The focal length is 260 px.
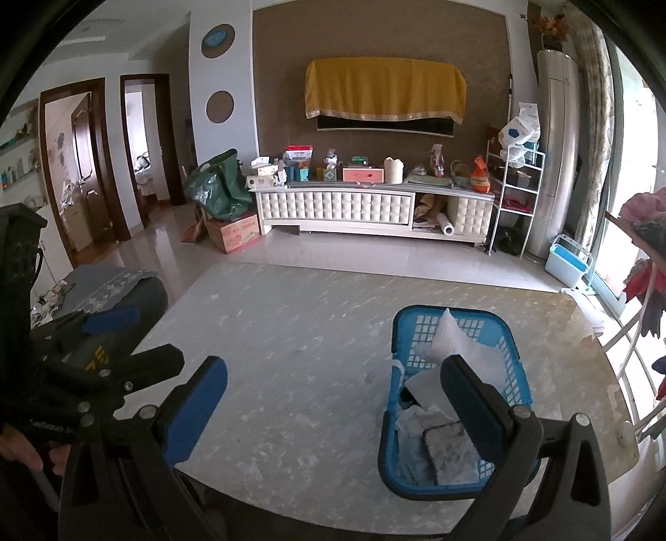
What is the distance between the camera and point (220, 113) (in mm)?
1627

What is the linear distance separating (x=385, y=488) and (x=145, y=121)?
173.59 inches

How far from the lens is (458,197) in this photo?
1.48 metres

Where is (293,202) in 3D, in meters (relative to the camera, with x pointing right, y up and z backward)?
(-0.287, 0.558, -1.678)

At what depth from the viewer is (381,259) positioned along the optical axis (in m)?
1.52

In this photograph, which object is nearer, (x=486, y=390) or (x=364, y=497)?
(x=486, y=390)

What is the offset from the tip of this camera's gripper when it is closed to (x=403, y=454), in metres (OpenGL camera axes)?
(0.083, -0.173, -0.128)

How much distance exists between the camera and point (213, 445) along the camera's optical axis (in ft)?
0.97

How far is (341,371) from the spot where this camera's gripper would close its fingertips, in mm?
306

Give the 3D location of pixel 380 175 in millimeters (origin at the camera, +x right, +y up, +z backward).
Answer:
(279, 673, -1466)

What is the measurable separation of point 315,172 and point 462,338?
1.58 meters

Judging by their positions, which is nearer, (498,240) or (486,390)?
(486,390)

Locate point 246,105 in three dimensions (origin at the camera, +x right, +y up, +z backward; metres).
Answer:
(-0.707, 1.422, -1.580)

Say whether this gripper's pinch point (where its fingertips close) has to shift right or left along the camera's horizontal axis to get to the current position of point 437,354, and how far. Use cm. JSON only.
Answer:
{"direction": "right", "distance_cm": 12.4}

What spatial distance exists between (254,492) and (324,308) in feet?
1.28

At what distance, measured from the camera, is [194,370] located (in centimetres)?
40.7

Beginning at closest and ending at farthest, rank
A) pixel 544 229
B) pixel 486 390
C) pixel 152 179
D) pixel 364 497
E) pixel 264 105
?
pixel 486 390
pixel 364 497
pixel 544 229
pixel 264 105
pixel 152 179

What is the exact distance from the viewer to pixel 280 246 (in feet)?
5.57

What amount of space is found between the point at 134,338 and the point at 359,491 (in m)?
0.70

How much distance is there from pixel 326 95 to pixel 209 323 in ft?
5.53

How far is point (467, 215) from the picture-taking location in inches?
59.57

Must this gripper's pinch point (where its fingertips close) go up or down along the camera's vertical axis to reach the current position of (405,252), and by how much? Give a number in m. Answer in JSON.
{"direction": "up", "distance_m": 0.240}

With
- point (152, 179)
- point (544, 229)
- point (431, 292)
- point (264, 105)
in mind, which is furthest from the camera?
point (152, 179)

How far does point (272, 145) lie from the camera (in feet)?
5.82

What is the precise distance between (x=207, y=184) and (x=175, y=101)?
2.28 metres

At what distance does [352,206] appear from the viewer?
1.62 metres

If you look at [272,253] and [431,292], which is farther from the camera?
[272,253]
